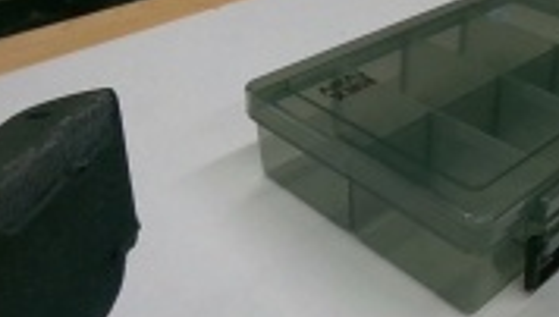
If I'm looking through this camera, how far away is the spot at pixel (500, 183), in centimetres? approximately 23.0 centimetres
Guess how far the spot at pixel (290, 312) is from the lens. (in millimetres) approximately 253 millimetres
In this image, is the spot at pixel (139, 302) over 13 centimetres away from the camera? yes
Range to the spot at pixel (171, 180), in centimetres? approximately 33.0 centimetres
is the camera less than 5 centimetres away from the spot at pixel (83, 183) no
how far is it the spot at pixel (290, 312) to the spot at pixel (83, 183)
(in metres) approximately 0.178 metres
